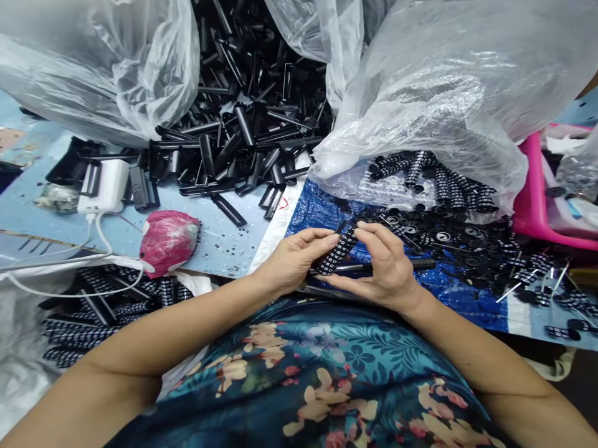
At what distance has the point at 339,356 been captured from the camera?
21.6 cm

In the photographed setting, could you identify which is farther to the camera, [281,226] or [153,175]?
[153,175]

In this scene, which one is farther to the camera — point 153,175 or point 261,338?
point 153,175

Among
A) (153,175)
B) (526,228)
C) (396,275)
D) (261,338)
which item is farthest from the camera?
(153,175)

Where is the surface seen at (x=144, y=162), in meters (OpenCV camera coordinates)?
(-0.320, -0.171, 0.433)

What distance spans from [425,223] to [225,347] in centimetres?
40.7

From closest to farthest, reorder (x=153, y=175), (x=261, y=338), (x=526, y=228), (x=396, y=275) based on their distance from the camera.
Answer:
(x=396, y=275) → (x=261, y=338) → (x=526, y=228) → (x=153, y=175)

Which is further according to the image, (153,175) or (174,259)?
(153,175)

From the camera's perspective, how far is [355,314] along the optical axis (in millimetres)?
303

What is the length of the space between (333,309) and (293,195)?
279 millimetres

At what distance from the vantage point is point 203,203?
0.406 meters

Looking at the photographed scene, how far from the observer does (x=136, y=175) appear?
0.419 metres

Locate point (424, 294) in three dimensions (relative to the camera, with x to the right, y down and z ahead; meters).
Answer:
(0.169, 0.125, 0.246)

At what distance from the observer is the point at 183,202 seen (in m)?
0.408

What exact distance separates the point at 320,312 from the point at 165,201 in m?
0.411

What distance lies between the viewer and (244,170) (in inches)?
14.74

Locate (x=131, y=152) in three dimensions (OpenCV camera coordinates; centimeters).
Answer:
(-36.6, -21.1, 46.1)

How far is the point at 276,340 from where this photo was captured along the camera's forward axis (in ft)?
0.789

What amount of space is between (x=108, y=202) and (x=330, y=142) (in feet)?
1.457

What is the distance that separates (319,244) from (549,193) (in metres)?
0.396

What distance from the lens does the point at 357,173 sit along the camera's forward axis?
15.65 inches

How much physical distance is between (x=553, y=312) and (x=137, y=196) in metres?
0.811

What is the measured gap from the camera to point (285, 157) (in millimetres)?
413
